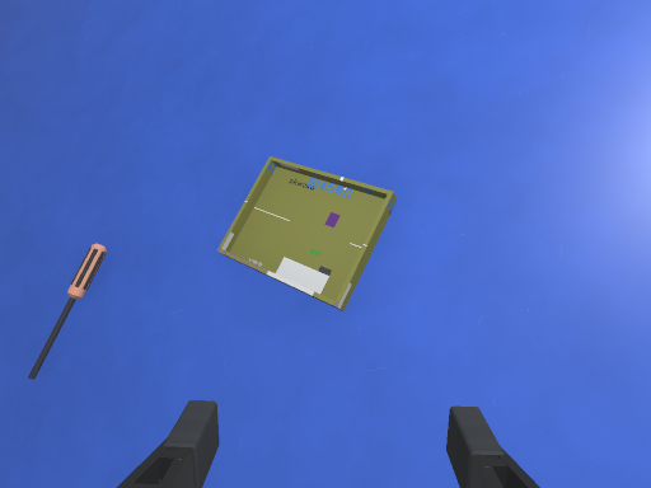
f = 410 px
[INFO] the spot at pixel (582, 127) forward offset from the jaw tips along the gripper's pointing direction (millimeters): 178
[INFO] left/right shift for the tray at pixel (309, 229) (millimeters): left: 19
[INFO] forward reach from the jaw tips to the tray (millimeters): 200
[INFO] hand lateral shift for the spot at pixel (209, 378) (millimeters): left: 89
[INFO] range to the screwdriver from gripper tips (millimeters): 328
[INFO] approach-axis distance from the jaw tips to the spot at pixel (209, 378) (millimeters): 163
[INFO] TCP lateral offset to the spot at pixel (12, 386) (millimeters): left: 282
